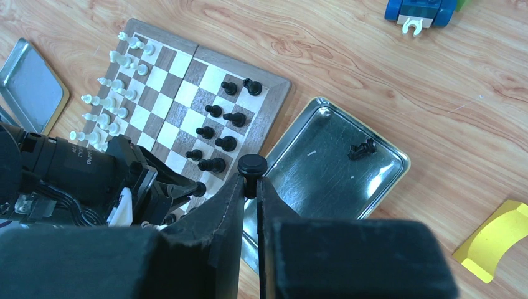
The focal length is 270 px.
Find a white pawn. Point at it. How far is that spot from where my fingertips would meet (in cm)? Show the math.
Where the fingertips would meet: at (250, 180), depth ≈ 14.9 cm
White pawn: at (116, 84), depth ≈ 39.5 cm
Ahead = object depth - fingertip depth = 39.5 - 14.9 = 24.6 cm
Right of the fingertips ≈ -21.0 cm
Down from the fingertips ≈ -11.3 cm
Total distance = √(ahead² + right² + down²) = √(24.6² + (-21.0)² + (-11.3)²) = 34.3 cm
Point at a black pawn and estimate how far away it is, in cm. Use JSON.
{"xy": [226, 142], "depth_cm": 31.8}
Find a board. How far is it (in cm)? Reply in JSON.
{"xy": [179, 87], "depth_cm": 36.3}
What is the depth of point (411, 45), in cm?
29.2
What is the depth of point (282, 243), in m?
0.035
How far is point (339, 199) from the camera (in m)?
0.304
